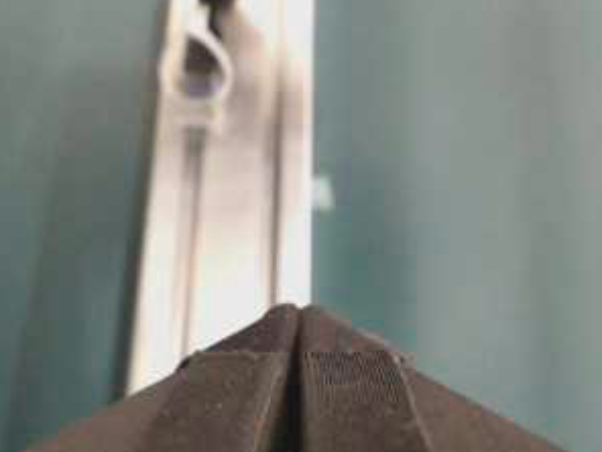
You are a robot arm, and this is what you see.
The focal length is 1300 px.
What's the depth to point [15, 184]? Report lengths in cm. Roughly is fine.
52 cm

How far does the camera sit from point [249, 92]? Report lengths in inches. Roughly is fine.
21 in

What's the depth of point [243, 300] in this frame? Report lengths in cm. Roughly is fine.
45 cm

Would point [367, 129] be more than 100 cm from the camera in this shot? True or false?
False

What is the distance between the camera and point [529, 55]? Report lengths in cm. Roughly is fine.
58 cm

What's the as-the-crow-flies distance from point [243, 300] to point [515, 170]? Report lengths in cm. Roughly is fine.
14 cm

